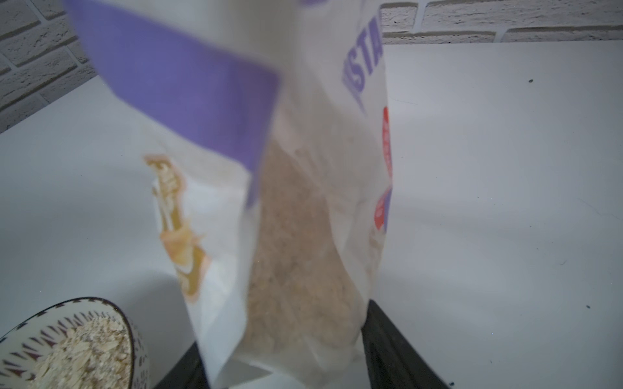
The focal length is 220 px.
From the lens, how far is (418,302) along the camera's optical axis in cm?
16.8

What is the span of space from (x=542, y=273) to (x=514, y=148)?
5.63 inches

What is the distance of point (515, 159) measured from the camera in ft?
0.79

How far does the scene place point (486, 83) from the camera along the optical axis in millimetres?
339

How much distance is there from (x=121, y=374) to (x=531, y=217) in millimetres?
330

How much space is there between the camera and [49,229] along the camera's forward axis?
261mm

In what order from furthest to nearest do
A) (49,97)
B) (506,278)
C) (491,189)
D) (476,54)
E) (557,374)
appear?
(49,97), (476,54), (491,189), (506,278), (557,374)

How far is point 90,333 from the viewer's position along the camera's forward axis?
14.8 cm

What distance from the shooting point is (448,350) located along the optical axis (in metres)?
0.15

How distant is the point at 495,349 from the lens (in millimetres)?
146

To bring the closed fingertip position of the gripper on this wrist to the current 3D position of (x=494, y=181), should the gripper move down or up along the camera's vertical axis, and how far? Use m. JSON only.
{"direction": "up", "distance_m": 0.061}

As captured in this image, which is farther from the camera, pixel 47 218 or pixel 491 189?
pixel 47 218

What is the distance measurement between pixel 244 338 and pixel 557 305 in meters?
0.22

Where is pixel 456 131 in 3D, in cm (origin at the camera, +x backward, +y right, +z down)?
(-27.8, 19.5, -7.1)

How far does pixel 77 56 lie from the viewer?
0.56 meters

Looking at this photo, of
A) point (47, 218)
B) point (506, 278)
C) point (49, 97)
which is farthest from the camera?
point (49, 97)

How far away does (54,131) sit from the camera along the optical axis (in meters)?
0.42

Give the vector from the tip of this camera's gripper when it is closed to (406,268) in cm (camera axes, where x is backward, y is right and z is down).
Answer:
(-8.8, 8.6, 1.0)

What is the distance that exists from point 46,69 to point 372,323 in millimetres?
820

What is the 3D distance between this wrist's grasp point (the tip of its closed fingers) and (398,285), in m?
0.11

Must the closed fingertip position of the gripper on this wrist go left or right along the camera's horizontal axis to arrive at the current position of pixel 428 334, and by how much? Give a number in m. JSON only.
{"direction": "right", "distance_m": 0.089}

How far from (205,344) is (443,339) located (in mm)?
166

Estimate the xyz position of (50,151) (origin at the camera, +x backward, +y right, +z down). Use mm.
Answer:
(-372, -433, -64)

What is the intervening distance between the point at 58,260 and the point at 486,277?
0.41 m

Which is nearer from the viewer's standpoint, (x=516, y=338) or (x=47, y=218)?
(x=516, y=338)

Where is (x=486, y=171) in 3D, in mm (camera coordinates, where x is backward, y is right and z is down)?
(-234, 197, -21)

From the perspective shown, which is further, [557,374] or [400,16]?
[400,16]
